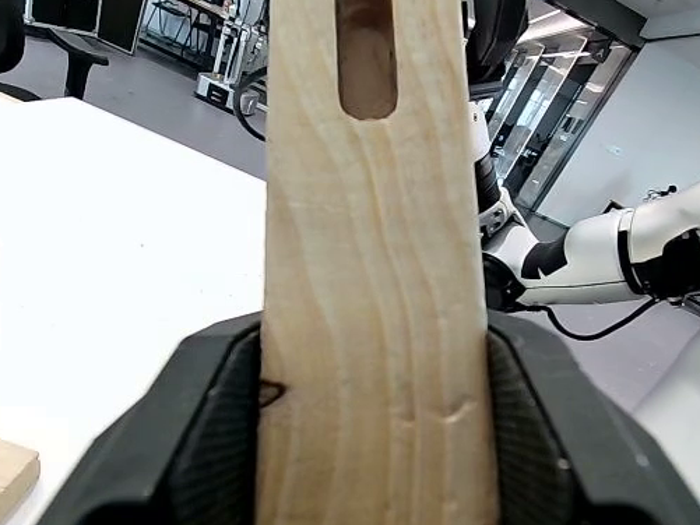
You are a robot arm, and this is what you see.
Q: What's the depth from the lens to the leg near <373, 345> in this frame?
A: Around 7.6 centimetres.
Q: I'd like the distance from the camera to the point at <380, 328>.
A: Around 7.7 centimetres.
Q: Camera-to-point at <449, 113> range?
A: Maybe 8.6 centimetres.
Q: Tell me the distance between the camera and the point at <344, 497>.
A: It's about 7.0 centimetres away.
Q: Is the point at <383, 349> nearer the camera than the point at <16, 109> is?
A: yes
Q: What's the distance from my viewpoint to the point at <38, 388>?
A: Depth: 29.0 centimetres.
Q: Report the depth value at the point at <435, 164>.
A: I'd estimate 8.4 centimetres.
